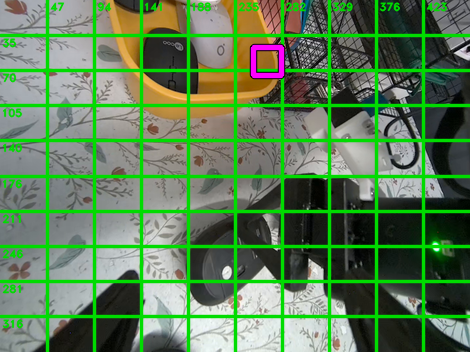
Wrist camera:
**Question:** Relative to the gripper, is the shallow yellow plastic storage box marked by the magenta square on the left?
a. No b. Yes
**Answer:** a

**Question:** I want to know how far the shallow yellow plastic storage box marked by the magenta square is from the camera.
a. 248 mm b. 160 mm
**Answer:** a

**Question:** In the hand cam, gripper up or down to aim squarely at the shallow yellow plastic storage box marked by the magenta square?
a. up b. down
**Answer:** a

